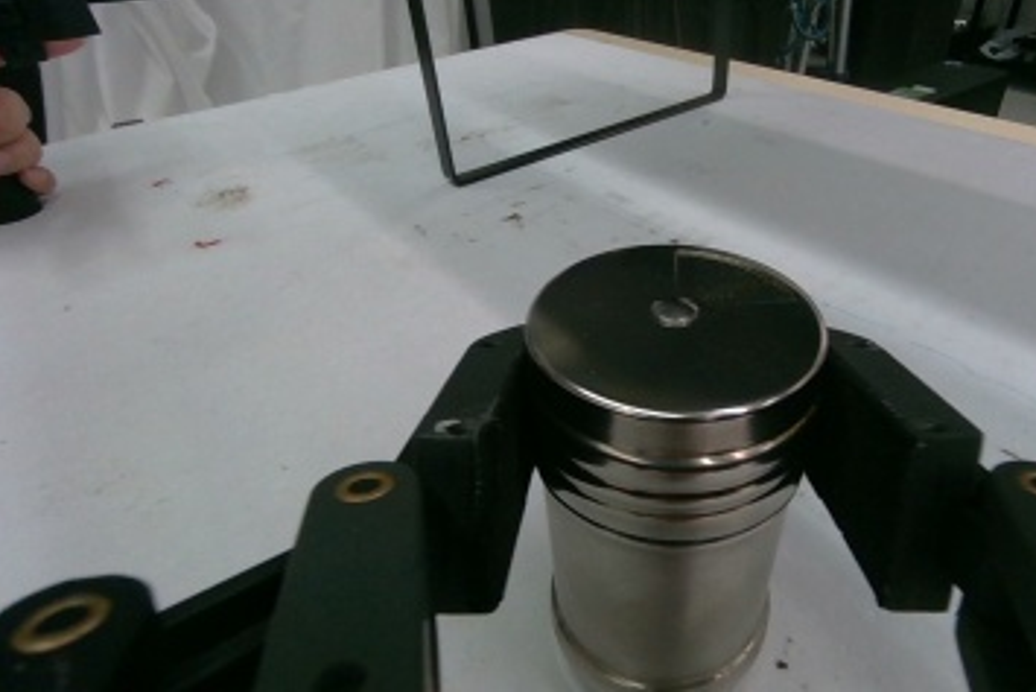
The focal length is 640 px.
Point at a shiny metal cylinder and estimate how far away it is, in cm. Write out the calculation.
Pixel: (672, 474)
Opposite edges: (545, 479), (800, 452)
Size in pixels = √((800 - 545)² + (479 - 452)²) = 256 px
Actual size ≈ 3.2 cm
Depth = focal length · actual size / size in pixels = 640 · 3.2 / 256 = 8.0 cm
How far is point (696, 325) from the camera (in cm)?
8.4
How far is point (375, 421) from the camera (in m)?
0.18
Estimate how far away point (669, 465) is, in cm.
7.2
